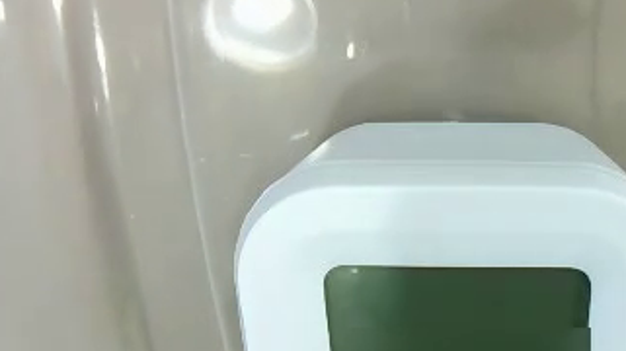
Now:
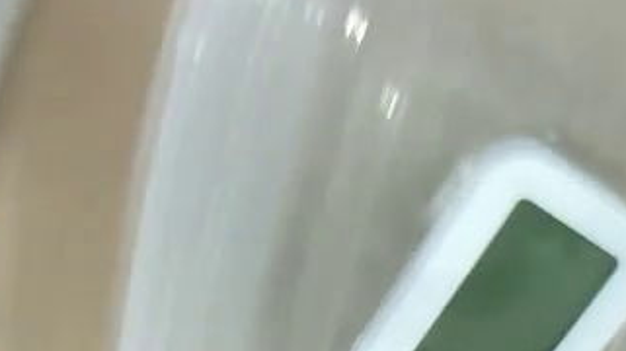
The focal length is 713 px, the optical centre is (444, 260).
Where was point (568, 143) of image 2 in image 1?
[487, 117]
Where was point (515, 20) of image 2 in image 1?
out of view
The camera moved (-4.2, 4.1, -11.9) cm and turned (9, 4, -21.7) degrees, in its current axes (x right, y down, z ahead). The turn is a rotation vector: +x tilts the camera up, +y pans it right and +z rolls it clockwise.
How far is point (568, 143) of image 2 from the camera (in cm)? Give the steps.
Match in image 1: (487, 117)
Lens distortion: small
Corrected for the turn = (487, 117) rotated by (-9, -4, 21.7) degrees = (466, 245)
Disparity in x = 466 - 568 = -102 px
Pixels from centre = 466 - 444 = 22 px
Depth = (focal length * move right - pixels from centre * move ahead) / disparity = (713 * (-4.2) - 22 * (-11.9)) / (-102) = (-2994.6 - (-261.8)) / (-102) = -2732.8 / (-102) = 26.8 cm
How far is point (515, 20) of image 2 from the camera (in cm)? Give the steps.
Match in image 1: out of view, so can't triangulate
Depth ≈ 25.4 cm
